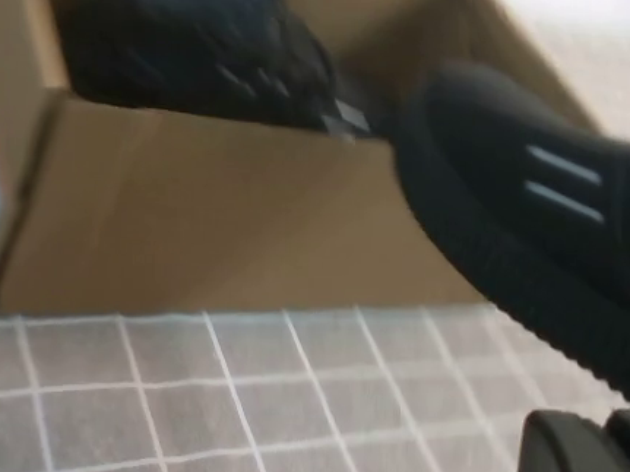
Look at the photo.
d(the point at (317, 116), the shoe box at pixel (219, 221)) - 160 mm.
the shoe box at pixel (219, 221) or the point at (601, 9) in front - The shoe box at pixel (219, 221).
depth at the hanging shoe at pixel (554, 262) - 265 mm.
